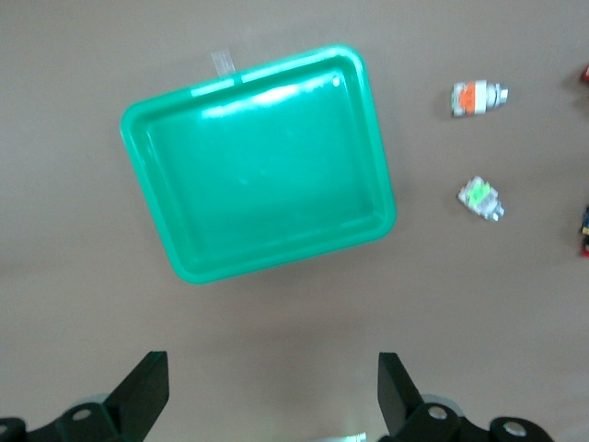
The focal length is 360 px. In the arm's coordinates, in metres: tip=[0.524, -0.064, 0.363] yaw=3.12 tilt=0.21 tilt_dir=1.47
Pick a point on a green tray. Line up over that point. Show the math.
Green tray: at (259, 161)
Where the gripper would land: (293, 194)
Gap right in the image: about -0.048 m
Gap up in the image: about 0.047 m
Image right, in the arm's axes = (cos(yaw), sin(yaw)) = (cos(3.12), sin(3.12)) = (-1.000, 0.022)
Image up, in the arm's axes = (-sin(yaw), cos(yaw)) = (-0.022, -1.000)
Move = gap right * image right + gap up * image up = -0.048 * (-1.000, 0.022) + 0.047 * (-0.022, -1.000) = (0.047, -0.048) m
New position = tip + move = (0.524, -0.064) + (0.047, -0.048) = (0.571, -0.112) m
Distance to move = sqrt(0.047^2 + (-0.048)^2) = 0.067 m
Already lined up (within 0.02 m)? 0.067 >= 0.02, so no
